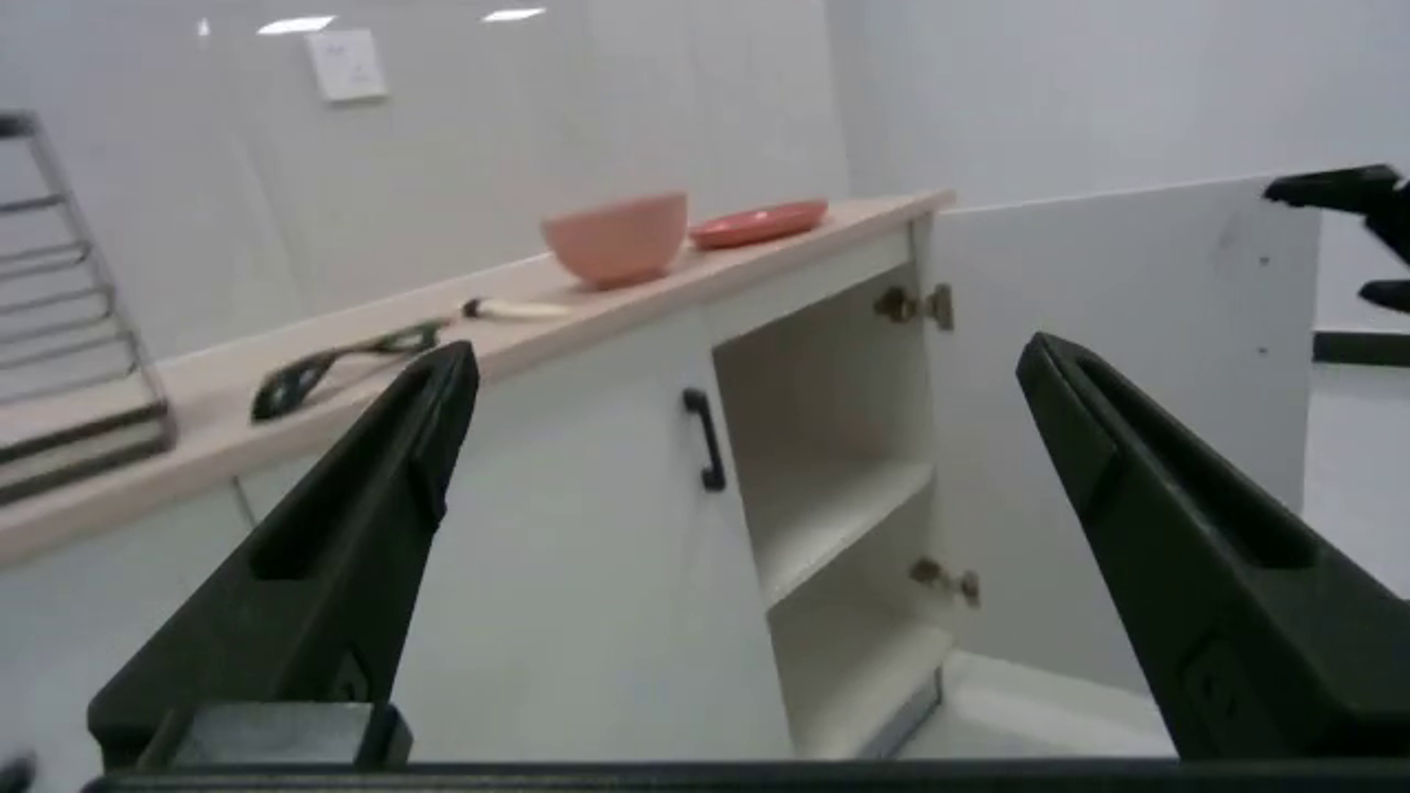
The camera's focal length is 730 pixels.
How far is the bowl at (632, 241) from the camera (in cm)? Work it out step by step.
True size ≈ 12.6 cm
Opposite edges: (557, 259), (684, 229)
Size in the image = √((684 − 557)² + (259 − 229)²) = 130 px
Depth = focal length × true size ÷ size in the image = 730 × 12.6 ÷ 130 = 70.8 cm
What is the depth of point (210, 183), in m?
0.92
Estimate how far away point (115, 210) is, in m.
0.86
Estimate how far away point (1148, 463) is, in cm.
9.5
